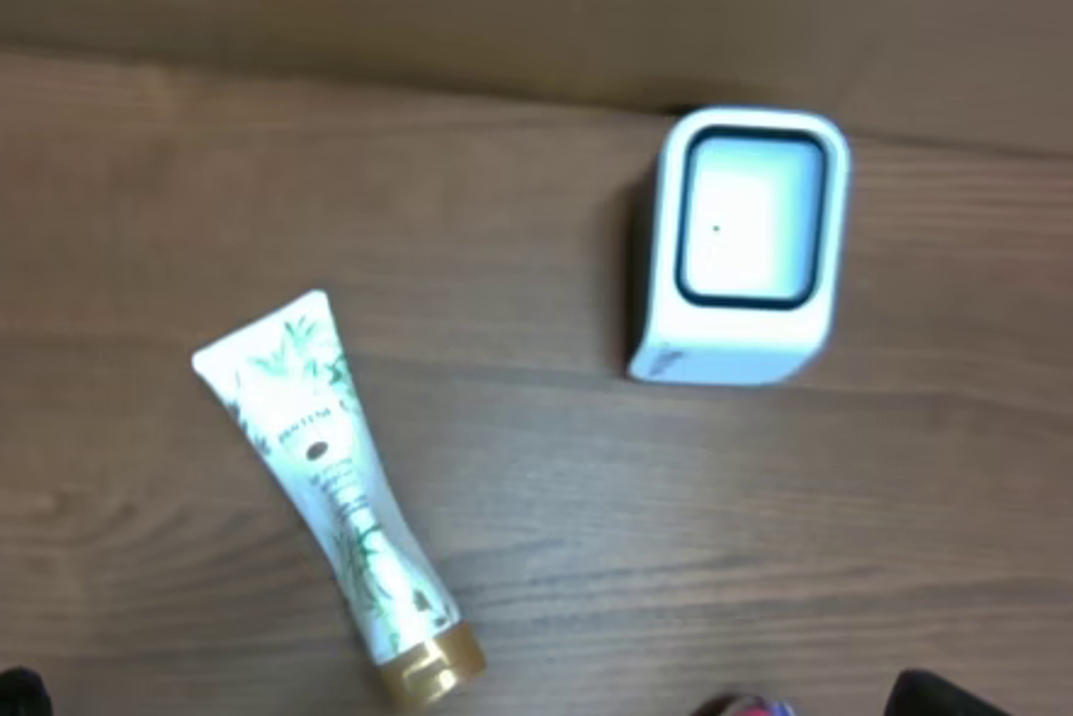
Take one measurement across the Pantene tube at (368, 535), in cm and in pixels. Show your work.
Physical size ≈ 20.9 cm
Edge pixels: (255, 323), (451, 689)
Size in the image = √((451 − 255)² + (689 − 323)²) = 415 px
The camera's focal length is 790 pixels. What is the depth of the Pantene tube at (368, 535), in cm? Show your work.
Depth = focal length × physical size ÷ size in the image = 790 × 20.9 ÷ 415 = 39.8 cm
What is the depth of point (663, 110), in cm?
47.1
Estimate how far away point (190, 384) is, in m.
0.43
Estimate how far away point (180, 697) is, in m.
0.40
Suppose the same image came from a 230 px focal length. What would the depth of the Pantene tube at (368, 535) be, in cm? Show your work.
Depth = focal length × physical size ÷ size in the image = 230 × 20.9 ÷ 415 = 11.6 cm
